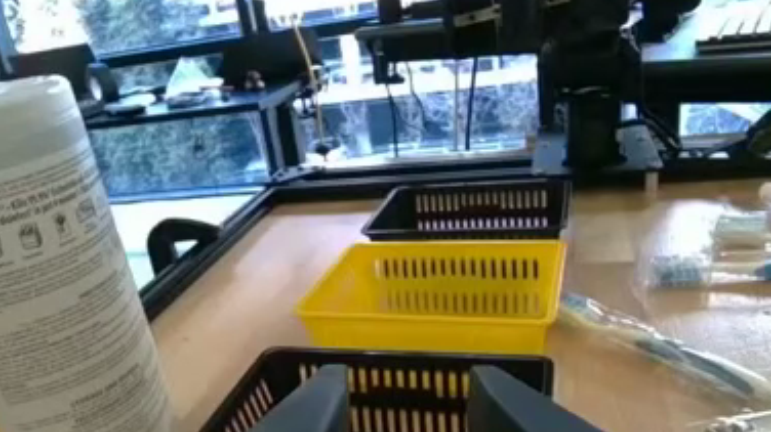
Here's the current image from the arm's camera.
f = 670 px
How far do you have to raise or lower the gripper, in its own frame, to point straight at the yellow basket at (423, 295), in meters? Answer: Down by 0.118 m.
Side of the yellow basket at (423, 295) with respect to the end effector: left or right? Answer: Right.
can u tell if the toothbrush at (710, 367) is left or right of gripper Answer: Right.
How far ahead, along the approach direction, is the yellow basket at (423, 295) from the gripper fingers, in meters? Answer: 0.346 m.
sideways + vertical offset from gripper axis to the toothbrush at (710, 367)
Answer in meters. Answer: Right by 0.194 m / down by 0.118 m.
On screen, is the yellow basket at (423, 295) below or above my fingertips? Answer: Above.
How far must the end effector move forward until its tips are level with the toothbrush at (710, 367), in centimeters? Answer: 23.5 cm.
